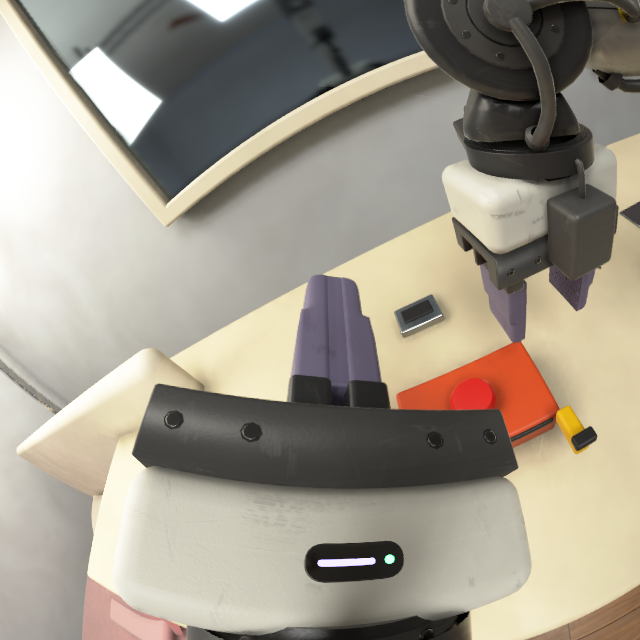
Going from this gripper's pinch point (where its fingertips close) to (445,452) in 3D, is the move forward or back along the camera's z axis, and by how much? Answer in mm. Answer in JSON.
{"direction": "back", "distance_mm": 69}

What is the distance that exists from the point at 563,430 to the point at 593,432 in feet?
0.081

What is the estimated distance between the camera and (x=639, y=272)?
0.594 ft

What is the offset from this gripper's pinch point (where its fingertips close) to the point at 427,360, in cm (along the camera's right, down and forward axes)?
(10.6, 4.5, 15.3)

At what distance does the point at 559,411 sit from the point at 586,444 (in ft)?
0.111

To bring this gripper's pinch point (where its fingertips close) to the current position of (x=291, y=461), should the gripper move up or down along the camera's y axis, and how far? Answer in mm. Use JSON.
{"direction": "down", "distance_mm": 34}

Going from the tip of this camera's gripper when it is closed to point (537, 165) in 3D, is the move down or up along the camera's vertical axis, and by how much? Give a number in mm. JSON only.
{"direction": "up", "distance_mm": 58}

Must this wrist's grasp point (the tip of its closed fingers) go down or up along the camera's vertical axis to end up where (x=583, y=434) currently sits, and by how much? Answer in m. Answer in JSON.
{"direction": "down", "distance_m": 0.070}

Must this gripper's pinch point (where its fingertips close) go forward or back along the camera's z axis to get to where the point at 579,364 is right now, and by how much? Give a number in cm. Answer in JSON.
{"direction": "forward", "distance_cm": 5.5}

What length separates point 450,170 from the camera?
12.9cm

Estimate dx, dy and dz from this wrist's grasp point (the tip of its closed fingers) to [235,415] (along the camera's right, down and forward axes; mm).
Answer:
(-21, 26, -70)

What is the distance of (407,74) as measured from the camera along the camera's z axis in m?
0.468

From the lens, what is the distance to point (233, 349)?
0.498 metres

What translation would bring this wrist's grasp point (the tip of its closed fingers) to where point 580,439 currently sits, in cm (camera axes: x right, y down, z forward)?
(14.6, 7.3, -1.8)

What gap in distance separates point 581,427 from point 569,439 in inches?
0.42

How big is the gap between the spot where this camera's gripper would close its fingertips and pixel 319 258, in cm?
75.8

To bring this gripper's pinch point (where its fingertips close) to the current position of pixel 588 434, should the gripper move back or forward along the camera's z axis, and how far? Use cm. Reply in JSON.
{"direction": "back", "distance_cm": 2.0}

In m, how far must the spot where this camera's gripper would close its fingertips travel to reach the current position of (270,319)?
0.376

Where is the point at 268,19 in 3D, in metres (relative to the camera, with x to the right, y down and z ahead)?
(-0.110, -0.644, 0.395)

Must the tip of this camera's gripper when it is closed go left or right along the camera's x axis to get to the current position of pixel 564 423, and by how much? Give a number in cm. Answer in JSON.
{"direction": "right", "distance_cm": 15.0}
